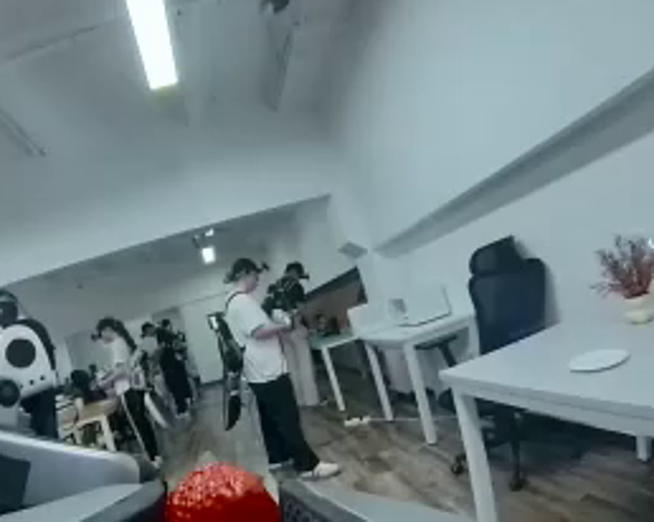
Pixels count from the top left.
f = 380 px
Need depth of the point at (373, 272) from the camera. The camera depth at the point at (373, 272) is 3.9 meters.
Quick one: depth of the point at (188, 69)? The camera sees the point at (188, 69) at a depth of 2.8 meters.
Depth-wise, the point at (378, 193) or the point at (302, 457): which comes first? Of the point at (378, 193) and the point at (302, 457), the camera is closer to the point at (302, 457).
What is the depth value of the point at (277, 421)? The camera is separated from the point at (277, 421) by 2.6 meters.
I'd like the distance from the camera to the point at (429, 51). From where the picture was taken, the point at (429, 51) is about 2.2 meters away.
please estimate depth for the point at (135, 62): The point at (135, 62) lies at roughly 2.6 meters from the camera.
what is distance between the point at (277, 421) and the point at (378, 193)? A straight line from the point at (277, 421) to the point at (378, 193) would be 2.0 meters long.
